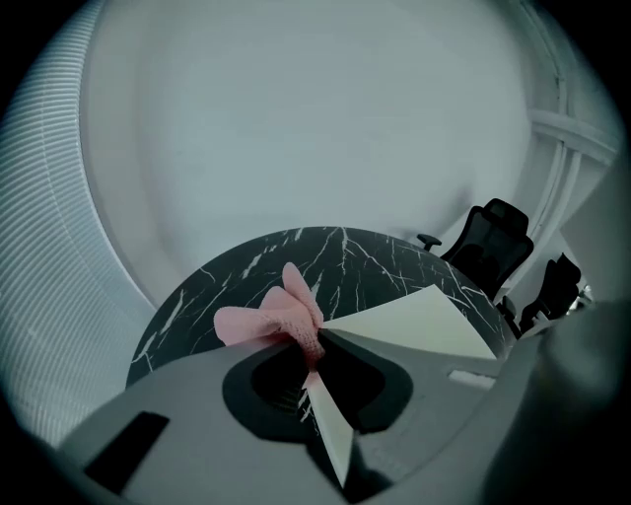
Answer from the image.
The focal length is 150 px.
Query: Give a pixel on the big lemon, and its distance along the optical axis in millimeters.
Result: I can't tell, because I don't see any big lemon.
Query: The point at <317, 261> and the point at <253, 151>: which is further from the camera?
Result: In this photo, of the point at <317, 261> and the point at <253, 151>, the more distant one is the point at <253, 151>.
